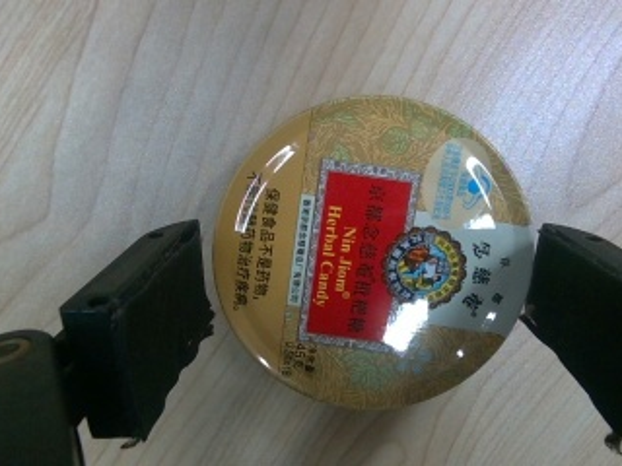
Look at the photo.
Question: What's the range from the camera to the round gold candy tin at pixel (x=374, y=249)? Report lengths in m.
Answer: I'd estimate 0.092 m.

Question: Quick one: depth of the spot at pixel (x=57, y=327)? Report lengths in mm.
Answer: Somewhere near 127 mm.

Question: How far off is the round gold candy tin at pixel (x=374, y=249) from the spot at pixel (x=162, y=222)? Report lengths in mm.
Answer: It comes to 62 mm.

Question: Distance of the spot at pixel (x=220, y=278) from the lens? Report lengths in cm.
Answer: About 9.4 cm from the camera.

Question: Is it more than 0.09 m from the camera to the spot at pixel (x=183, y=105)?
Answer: yes

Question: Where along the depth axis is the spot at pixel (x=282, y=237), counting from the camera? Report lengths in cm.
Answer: It's roughly 9.3 cm from the lens.

